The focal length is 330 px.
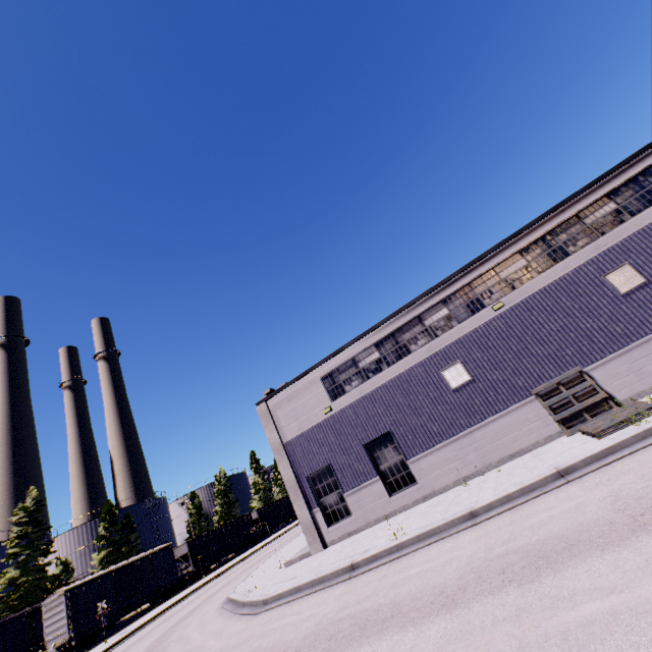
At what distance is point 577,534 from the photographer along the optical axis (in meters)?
5.81

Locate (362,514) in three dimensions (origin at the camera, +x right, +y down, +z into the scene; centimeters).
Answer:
(166, 870, 1501)

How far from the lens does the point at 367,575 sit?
31.4ft

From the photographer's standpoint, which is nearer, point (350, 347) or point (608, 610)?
point (608, 610)

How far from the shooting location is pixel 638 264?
12.6 metres

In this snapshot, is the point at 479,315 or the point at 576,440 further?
the point at 479,315

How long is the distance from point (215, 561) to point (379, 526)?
37001 mm

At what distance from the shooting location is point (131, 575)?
34656mm

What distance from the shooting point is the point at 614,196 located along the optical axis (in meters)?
13.6

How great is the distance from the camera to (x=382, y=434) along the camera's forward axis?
15.4 m

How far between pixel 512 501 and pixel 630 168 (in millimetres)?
14213

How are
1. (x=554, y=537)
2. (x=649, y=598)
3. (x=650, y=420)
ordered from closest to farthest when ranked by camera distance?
1. (x=649, y=598)
2. (x=554, y=537)
3. (x=650, y=420)

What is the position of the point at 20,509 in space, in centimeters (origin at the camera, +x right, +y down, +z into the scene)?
(-3366, 2029, 3597)

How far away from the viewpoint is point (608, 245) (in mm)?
13172

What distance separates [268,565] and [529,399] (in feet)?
58.8

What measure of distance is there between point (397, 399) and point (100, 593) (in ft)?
112

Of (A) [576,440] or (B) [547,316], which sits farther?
(B) [547,316]

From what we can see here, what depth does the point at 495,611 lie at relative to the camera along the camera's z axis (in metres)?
4.89

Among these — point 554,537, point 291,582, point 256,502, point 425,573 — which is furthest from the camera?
point 256,502

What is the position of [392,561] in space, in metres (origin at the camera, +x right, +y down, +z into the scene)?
(1.96, 6.91, 9.55)

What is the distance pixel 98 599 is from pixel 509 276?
41.3 m

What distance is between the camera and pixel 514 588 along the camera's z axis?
17.1ft

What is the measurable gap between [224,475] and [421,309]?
201 ft
